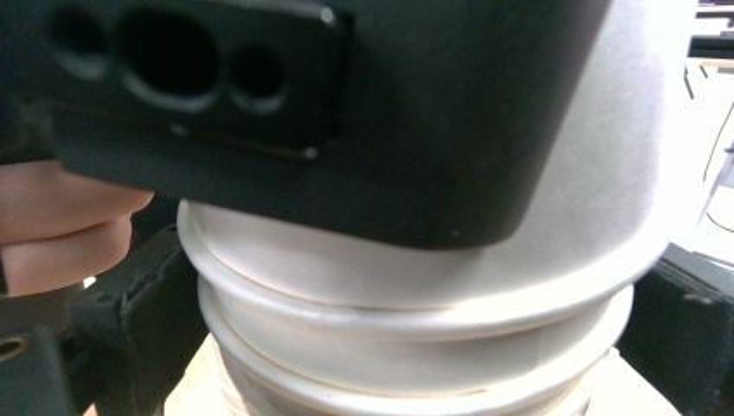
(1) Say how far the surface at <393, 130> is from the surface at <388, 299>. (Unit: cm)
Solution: 2.3 cm
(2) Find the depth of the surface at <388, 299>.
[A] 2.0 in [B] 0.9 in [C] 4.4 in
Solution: A
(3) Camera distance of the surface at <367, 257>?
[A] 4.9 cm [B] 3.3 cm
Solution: A
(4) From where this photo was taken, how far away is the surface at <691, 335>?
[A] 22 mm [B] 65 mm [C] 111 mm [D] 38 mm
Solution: B
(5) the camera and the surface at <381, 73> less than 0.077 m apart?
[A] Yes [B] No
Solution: A
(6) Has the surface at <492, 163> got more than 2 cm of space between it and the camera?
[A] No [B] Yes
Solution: B
